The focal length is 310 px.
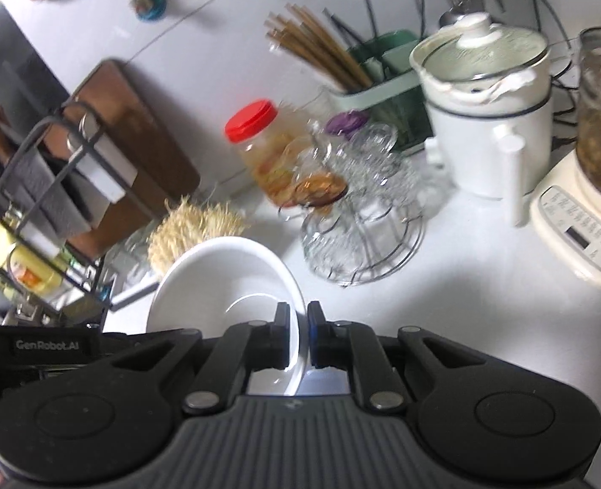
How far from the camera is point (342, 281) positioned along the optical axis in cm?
38.8

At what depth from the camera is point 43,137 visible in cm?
34.2

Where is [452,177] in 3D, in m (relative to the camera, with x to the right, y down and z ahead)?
(0.209, -0.089, 0.383)

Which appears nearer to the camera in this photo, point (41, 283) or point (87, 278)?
point (87, 278)

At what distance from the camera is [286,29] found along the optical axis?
0.34 m

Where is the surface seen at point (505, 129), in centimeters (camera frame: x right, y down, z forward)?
(20.8, -11.4, 24.9)

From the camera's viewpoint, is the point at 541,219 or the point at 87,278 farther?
the point at 87,278

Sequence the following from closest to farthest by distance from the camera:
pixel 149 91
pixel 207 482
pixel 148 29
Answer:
pixel 207 482 < pixel 148 29 < pixel 149 91

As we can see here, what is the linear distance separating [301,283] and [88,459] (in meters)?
0.39

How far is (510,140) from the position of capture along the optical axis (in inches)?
8.96

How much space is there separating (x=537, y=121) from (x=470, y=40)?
114 millimetres

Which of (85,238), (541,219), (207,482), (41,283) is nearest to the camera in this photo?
(207,482)

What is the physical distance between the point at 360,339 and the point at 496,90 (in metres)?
0.28

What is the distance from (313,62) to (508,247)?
1.112 ft

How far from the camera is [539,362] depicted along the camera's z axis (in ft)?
0.71

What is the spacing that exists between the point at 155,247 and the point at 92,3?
0.44m

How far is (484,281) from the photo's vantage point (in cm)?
29.7

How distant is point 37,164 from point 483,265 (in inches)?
25.18

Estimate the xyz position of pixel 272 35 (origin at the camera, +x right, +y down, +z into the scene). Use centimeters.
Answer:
(-3.5, -27.3, 34.1)

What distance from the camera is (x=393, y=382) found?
0.205ft

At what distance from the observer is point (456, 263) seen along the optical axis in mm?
329

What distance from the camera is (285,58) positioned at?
440 millimetres

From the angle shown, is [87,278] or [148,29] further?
[87,278]
